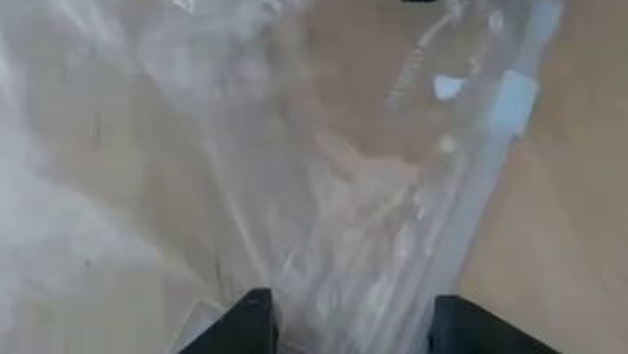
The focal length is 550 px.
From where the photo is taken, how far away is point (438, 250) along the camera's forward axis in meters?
0.102

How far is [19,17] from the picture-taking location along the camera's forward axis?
0.131 m

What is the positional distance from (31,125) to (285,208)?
5.9cm

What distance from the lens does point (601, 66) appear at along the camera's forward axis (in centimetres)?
12.1

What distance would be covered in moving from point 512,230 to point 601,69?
0.145ft

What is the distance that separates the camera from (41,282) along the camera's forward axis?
0.338 ft

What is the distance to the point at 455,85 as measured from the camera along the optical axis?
0.119m

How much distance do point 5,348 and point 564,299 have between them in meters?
0.103

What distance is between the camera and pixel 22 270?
0.342 feet

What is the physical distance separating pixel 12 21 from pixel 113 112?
0.037m

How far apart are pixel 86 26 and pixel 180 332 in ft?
0.249

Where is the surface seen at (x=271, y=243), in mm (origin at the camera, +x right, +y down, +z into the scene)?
(-8, 13, 104)

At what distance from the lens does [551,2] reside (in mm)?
129

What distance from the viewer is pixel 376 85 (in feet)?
0.390

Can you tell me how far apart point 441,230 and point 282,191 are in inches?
1.26

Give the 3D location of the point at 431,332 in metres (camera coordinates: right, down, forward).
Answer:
(0.022, 0.029, 0.098)

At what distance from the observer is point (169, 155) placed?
11.3 centimetres

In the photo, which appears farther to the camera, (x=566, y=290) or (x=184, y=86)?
(x=184, y=86)

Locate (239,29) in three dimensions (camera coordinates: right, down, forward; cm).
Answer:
(-1.7, -3.3, 12.7)
